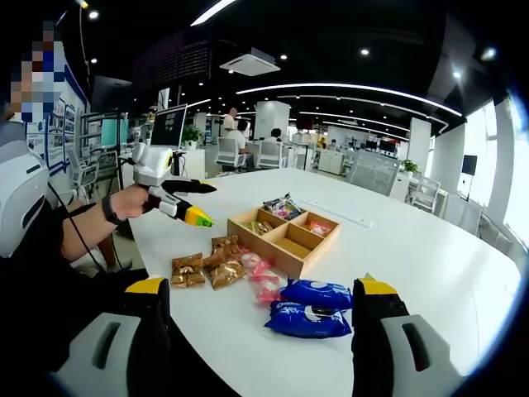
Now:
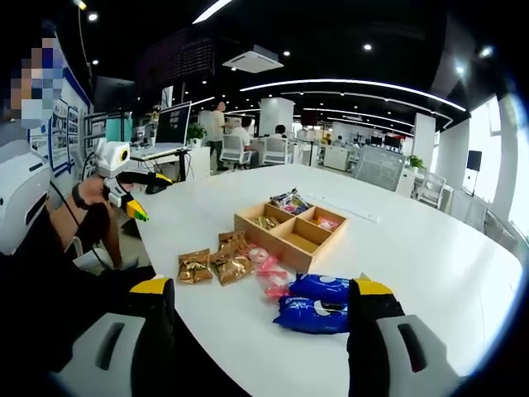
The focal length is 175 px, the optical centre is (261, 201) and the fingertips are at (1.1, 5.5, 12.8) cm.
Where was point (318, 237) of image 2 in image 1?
[310, 243]
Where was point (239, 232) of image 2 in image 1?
[231, 237]
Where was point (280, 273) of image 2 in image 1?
[272, 278]
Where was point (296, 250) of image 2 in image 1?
[288, 255]
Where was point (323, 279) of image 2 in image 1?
[314, 285]
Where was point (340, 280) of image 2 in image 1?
[331, 286]
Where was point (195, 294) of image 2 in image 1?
[188, 298]
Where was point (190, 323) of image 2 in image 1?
[183, 327]
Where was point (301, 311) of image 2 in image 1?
[291, 316]
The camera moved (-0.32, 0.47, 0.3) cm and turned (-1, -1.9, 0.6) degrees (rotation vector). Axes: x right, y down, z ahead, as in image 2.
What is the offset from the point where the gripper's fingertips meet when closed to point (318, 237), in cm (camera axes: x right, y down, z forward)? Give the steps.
In image 1: (310, 243)
Lens distortion: small
Corrected for the turn = (310, 243) rotated by (1, 1.9, -0.6) degrees = (317, 240)
Shift in y = 240 − 237 = 3 px, too small to triangulate
Depth by eye ≈ 36.5 cm
Right of the camera ≈ 12.7 cm
Down from the camera ≈ 8.0 cm
Offset = (right, down, depth) − fingertips = (12.7, 8.0, 36.5) − (1.1, 5.5, 12.8) = (11.6, 2.5, 23.7) cm
If I closed now, would that point be between the fingertips? no
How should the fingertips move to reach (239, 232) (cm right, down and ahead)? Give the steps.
In image 1: (231, 237)
Lens distortion: small
Corrected for the turn = (231, 237) rotated by (1, 1.9, -0.6) degrees = (237, 234)
Shift in x = 237 − 239 = -2 px, too small to triangulate
Depth by eye ≈ 36.8 cm
Right of the camera ≈ -4.7 cm
Down from the camera ≈ 6.7 cm
Offset = (right, down, depth) − fingertips = (-4.7, 6.7, 36.8) − (1.1, 5.5, 12.8) = (-5.8, 1.2, 24.0) cm
If I closed now, would that point be between the fingertips? no
